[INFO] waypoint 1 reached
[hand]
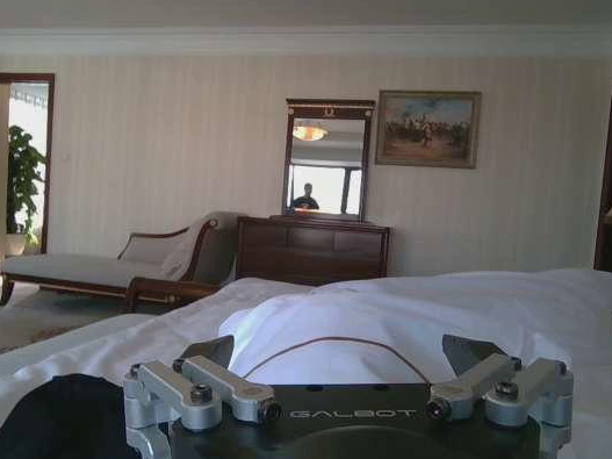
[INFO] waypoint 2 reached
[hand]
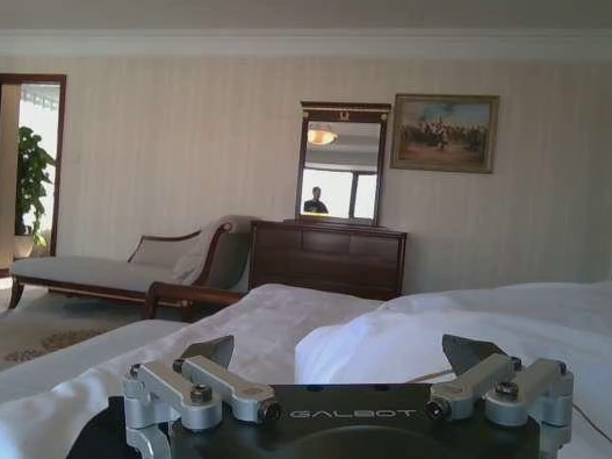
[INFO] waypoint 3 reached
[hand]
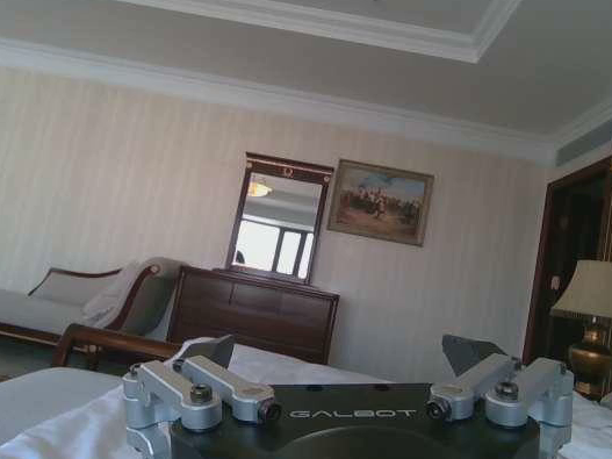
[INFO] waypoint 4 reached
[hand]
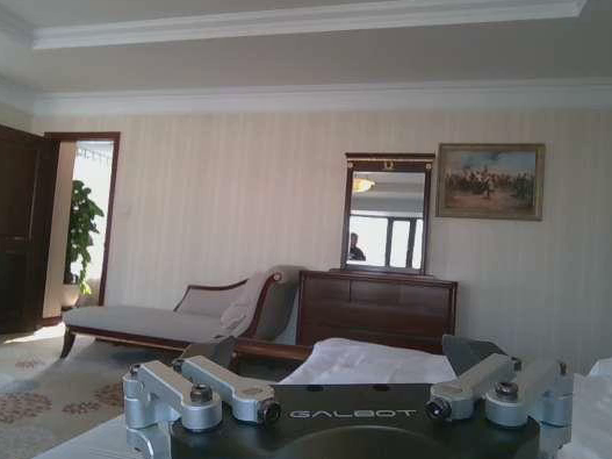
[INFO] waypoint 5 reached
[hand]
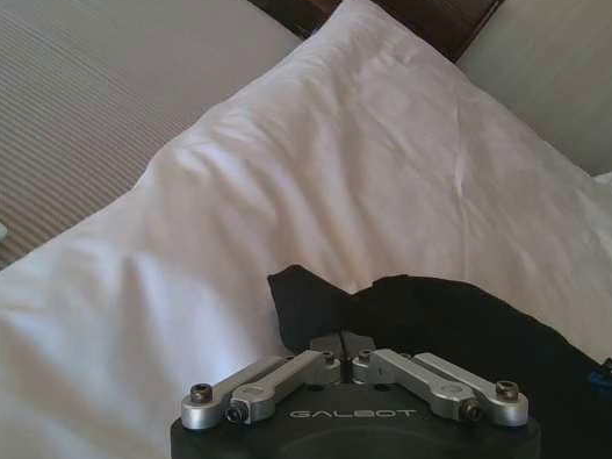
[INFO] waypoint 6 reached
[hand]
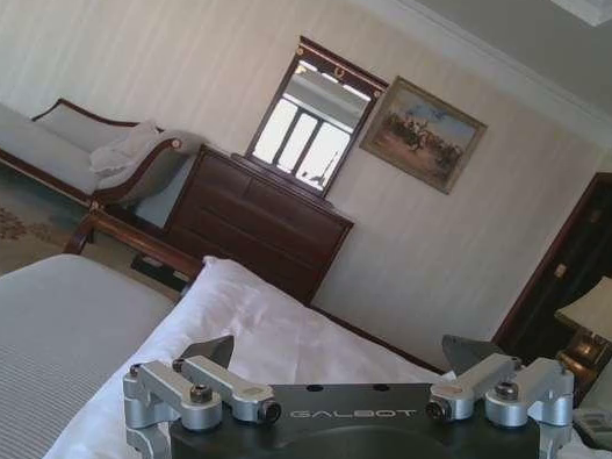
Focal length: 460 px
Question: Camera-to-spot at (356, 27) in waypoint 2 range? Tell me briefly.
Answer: Estimated at 12.0 feet.

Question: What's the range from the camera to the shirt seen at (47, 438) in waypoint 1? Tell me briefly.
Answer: 1.6 feet from the camera.

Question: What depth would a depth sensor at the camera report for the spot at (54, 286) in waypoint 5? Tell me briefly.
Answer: 0.8 feet or so.

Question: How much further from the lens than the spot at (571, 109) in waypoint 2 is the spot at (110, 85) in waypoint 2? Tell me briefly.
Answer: Looks like 2.7 feet.

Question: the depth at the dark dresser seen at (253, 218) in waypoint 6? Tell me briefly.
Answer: Depth: 10.2 feet.

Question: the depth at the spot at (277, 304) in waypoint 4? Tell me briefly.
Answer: Looks like 11.4 feet.

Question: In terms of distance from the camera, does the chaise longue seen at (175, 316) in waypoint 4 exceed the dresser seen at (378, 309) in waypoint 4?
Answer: Yes.

